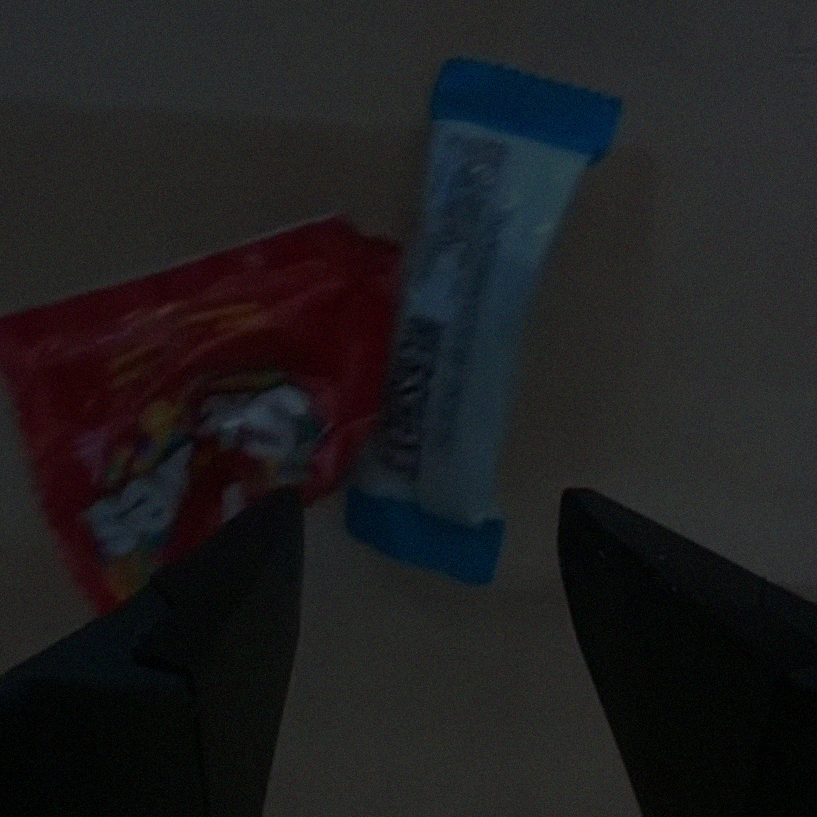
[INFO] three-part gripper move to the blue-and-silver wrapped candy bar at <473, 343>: Right 1 centimeter; up 2 centimeters; forward 3 centimeters.
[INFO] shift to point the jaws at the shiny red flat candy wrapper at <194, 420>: Left 5 centimeters; up 0 centimeters.
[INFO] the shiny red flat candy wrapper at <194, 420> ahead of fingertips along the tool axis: 3 centimeters.
